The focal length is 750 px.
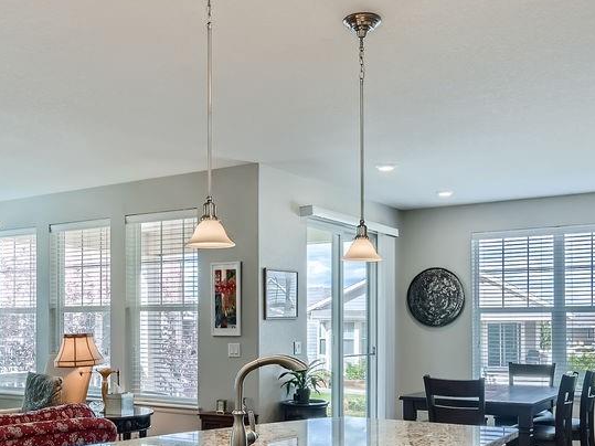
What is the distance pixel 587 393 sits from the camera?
621 centimetres

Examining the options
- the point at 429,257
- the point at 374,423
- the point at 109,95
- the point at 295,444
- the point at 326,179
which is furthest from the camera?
the point at 429,257

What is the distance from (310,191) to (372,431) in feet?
12.1

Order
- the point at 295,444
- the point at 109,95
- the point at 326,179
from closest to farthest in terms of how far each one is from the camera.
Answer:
1. the point at 295,444
2. the point at 109,95
3. the point at 326,179

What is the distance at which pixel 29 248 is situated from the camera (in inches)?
293

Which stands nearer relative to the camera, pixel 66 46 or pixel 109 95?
pixel 66 46

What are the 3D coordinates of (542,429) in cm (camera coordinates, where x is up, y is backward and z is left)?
(-169, -600, -196)

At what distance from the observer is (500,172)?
21.4 ft

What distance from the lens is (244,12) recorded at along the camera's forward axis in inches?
128

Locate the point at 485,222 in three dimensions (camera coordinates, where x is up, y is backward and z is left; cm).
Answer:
(-4, -808, -194)

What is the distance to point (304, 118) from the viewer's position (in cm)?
482

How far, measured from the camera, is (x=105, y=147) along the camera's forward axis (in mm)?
5477

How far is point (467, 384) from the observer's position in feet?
17.5

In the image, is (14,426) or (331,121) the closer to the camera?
(14,426)

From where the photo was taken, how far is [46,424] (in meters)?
3.36

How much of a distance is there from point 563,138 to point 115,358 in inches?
161

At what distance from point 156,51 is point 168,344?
11.0 feet

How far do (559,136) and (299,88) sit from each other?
208 centimetres

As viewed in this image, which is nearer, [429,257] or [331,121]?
[331,121]

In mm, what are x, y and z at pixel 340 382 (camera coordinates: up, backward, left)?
(-1552, -7078, -404)

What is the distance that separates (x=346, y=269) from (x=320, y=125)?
105 inches

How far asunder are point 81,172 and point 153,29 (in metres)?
3.22

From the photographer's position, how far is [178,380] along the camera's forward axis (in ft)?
20.6
